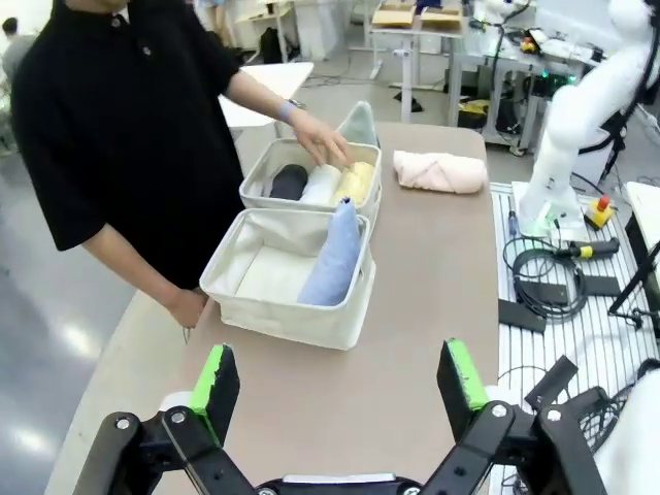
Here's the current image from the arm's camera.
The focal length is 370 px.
Q: Depth of point x=79, y=252 from the viewer, in m? Tell me briefly.
A: It's about 2.25 m away.
Q: Tell me whether point x=440, y=140 is closer to the camera than point x=266, y=222. Reply YES or NO.
A: NO
Q: Which has more distance from the camera: point x=85, y=279 or point x=250, y=137? Tell me briefly.
A: Point x=250, y=137 is further.
Q: depth of point x=532, y=27
I need it in m. Tell me briefly.
A: Close to 1.94 m.
Q: I want to know how far point x=248, y=166 is from the camera. I need it in m. Tell me briefly.
A: It's about 2.62 m away.
Q: Give me the direct distance from point x=79, y=252 to point x=248, y=166. I need it in m. Tell me briefly.
A: Approximately 1.39 m.
